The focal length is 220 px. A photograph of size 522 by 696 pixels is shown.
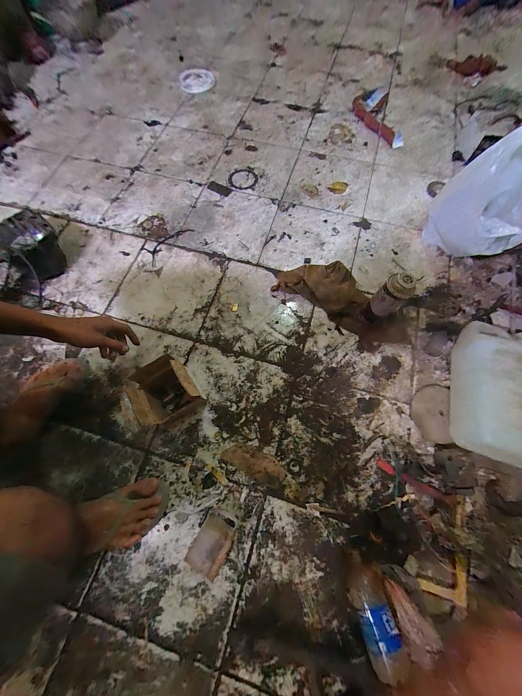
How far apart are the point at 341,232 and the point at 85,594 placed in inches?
44.92

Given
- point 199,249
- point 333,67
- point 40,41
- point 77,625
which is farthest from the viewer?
point 40,41

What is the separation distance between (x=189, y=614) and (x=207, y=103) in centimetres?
179.0

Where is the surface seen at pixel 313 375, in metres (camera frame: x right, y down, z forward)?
(0.144, 0.074, 0.610)

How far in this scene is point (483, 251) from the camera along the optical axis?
1.980ft

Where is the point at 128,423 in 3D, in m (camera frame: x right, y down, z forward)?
(-0.259, 0.149, 0.438)

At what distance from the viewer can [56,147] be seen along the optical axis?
100.7cm

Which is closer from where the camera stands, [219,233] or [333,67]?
[219,233]

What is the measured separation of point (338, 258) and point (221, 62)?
149.0cm

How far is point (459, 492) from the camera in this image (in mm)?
482

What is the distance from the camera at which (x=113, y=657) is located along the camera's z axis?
42.4 cm

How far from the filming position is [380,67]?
3.318 feet

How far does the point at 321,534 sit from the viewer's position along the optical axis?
49.2 centimetres

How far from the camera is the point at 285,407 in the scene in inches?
22.94

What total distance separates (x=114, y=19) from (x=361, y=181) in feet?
6.333

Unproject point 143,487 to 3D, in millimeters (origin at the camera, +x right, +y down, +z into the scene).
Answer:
(-266, 314, 504)

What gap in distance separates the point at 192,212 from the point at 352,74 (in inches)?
43.01

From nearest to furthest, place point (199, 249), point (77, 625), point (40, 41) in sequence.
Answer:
point (77, 625), point (199, 249), point (40, 41)

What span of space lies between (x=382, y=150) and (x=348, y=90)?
39.8 cm

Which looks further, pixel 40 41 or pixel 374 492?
pixel 40 41

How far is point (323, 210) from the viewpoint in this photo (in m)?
0.801

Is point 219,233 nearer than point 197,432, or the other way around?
point 197,432

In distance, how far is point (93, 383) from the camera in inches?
23.89
